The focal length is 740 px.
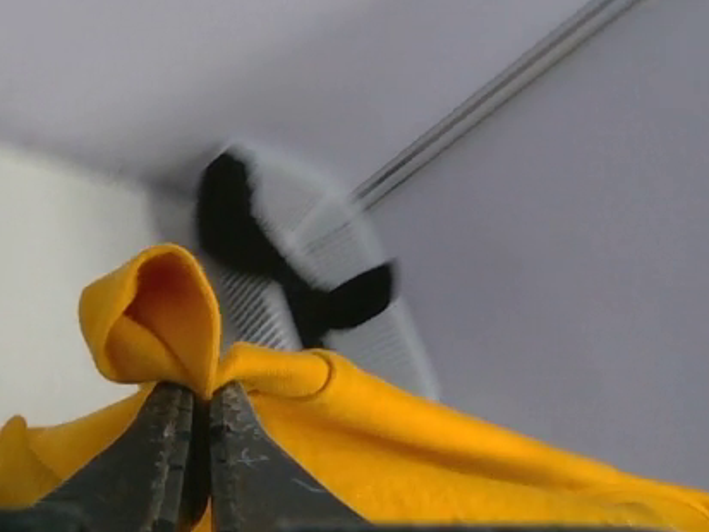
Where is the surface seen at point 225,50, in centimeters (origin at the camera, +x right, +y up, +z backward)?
(-13.5, 22.4, -76.3)

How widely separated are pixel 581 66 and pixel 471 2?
0.20 meters

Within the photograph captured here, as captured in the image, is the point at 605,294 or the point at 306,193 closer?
the point at 605,294

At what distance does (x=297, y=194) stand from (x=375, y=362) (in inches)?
9.81

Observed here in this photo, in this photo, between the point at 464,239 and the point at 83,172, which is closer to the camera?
the point at 83,172

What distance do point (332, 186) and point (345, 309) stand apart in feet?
0.59

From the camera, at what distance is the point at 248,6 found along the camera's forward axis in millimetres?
726

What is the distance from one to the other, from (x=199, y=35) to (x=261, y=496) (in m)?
0.71

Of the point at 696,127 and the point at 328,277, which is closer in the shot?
the point at 696,127

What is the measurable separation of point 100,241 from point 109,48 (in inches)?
8.21

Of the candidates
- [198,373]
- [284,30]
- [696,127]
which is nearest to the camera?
[198,373]

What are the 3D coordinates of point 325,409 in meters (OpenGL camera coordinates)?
(-0.007, -0.031, -0.159)

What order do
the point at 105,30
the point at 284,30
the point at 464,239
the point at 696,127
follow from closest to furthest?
the point at 105,30 < the point at 284,30 < the point at 696,127 < the point at 464,239

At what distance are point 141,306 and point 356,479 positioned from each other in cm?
6.8

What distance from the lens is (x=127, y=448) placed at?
9.7 cm

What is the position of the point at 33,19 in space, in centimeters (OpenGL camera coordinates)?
(-28.9, 22.5, -63.3)

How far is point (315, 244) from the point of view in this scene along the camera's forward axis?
42.18 inches

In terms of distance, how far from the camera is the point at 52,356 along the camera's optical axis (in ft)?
2.10

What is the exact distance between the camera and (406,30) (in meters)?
0.85

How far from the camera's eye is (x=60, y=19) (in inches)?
25.43

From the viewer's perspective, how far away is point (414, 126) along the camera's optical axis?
101.5 cm

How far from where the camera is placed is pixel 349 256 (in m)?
1.05

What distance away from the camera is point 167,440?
10.1cm
